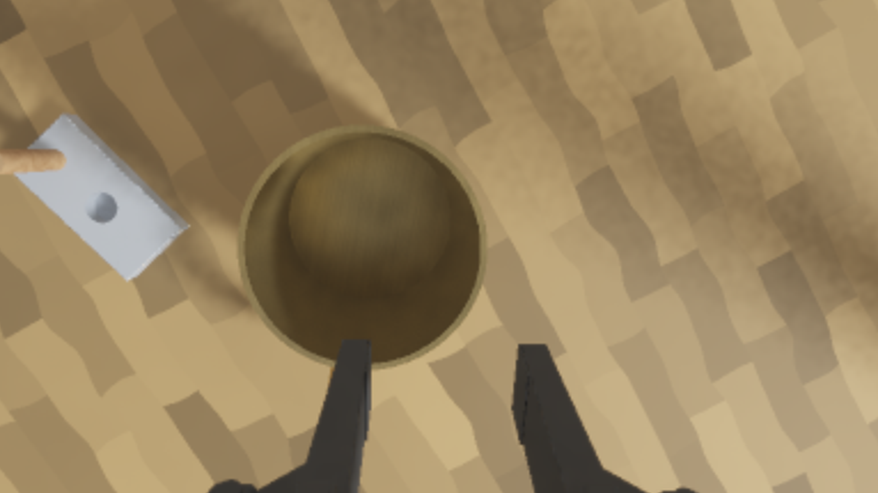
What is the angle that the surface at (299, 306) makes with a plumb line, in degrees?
0
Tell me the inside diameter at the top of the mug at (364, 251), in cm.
7.5
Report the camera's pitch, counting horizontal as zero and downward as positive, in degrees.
80
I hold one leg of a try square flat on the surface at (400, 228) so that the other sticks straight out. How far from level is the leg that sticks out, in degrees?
90
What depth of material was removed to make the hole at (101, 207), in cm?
0.9
